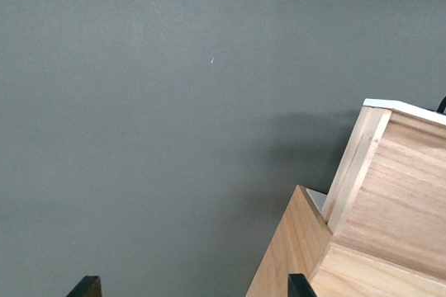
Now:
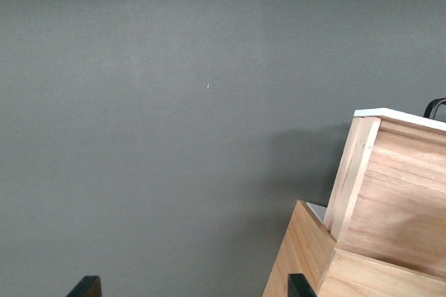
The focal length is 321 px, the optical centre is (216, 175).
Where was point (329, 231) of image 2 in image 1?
[326, 222]
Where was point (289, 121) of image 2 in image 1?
[295, 103]
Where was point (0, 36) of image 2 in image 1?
out of view
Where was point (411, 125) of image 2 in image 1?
[423, 120]
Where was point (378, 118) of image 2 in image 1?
[389, 110]
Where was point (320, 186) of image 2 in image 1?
[322, 172]
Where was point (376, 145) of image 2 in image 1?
[383, 137]
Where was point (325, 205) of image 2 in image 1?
[325, 193]
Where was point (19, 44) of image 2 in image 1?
[11, 3]
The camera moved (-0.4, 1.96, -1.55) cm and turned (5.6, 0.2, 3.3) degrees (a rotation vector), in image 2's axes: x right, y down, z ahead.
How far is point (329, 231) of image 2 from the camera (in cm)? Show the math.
In image 1: (326, 222)
Lens distortion: small
Corrected for the turn = (326, 222) rotated by (-5.6, -0.2, -3.3) degrees = (330, 248)
Disparity in y = 248 - 231 = 17 px
Pixels from centre = 248 - 175 = 73 px
Depth = (focal length * move down - pixels from centre * move ahead) / disparity = (321 * 1.96 - 73 * (-1.55)) / 17 = (629.16 - (-113.15)) / 17 = 742.31 / 17 = 43.7 cm
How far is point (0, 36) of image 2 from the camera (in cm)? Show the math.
In image 1: out of view, so can't triangulate
Depth ≈ 53.4 cm
